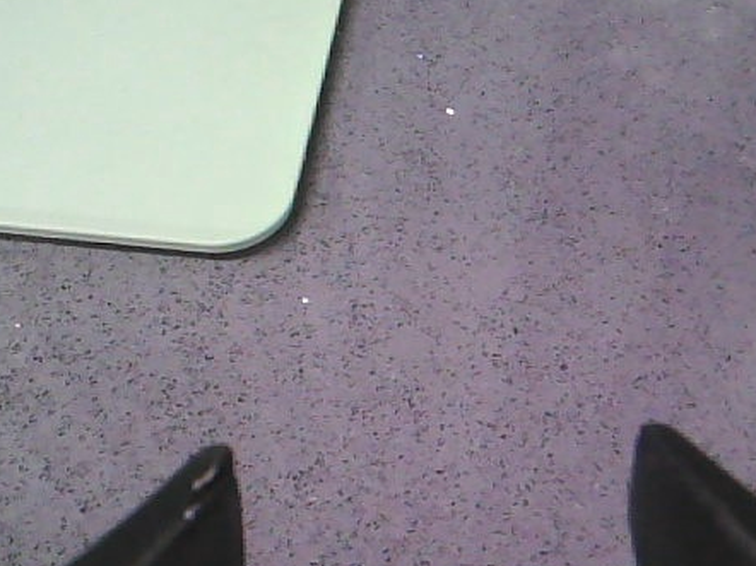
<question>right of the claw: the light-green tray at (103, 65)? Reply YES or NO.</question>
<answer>NO</answer>
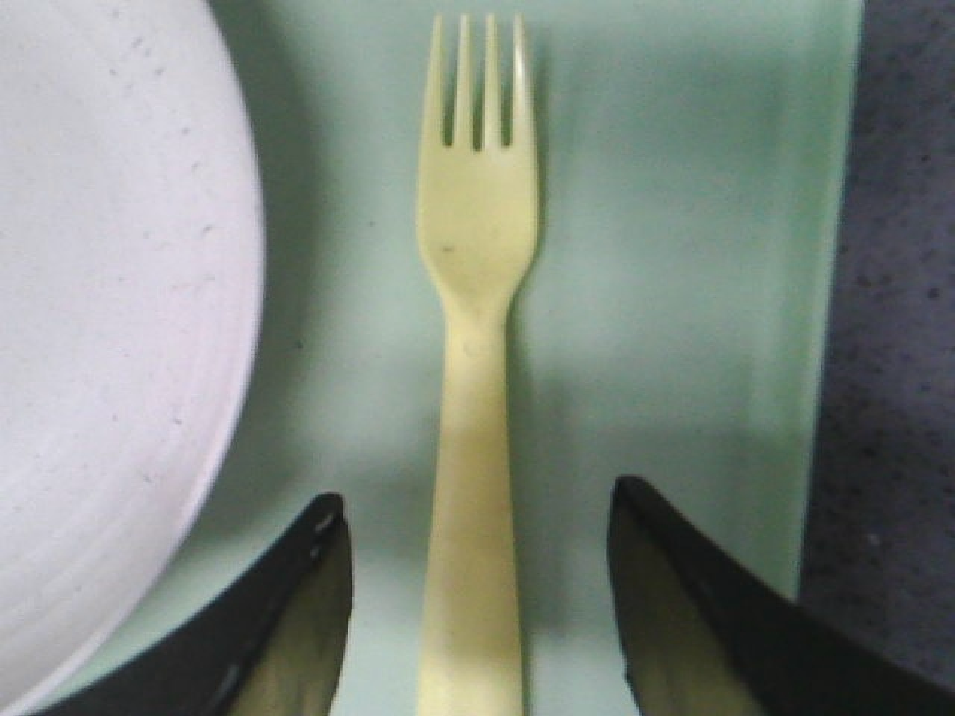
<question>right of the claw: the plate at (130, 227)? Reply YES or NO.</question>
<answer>NO</answer>
